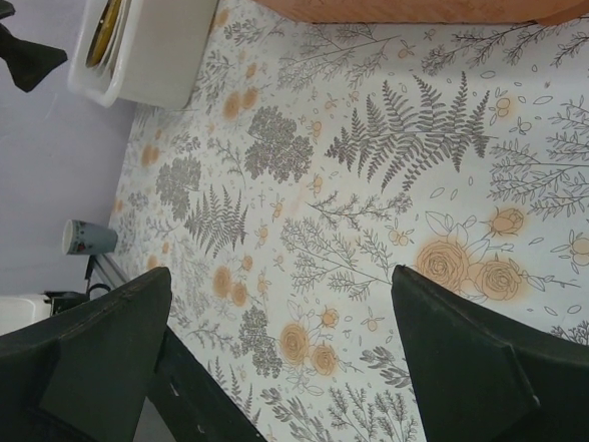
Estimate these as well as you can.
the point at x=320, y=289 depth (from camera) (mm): 377
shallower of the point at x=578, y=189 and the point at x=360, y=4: point at x=578, y=189
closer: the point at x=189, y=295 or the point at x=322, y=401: point at x=322, y=401
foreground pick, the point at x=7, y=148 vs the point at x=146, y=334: point at x=146, y=334
